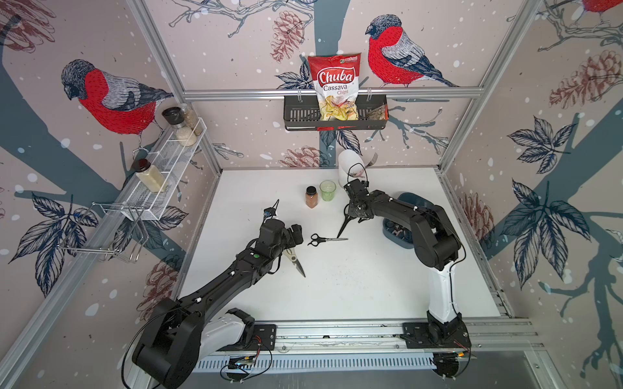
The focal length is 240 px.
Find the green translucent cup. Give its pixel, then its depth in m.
(327, 188), 1.090 m
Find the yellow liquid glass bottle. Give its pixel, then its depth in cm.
(150, 176), 67.3 cm
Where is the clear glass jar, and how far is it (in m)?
(191, 117), 0.863 m
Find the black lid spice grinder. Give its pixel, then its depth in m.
(175, 116), 0.787 m
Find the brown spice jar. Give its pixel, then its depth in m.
(311, 194), 1.005 m
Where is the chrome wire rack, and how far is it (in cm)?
(122, 232), 70.0 cm
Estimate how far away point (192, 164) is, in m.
1.06
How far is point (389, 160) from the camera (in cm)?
125.3
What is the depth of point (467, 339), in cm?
73.4
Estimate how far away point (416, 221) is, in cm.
55.8
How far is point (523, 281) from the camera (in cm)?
79.8
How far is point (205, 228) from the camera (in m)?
1.03
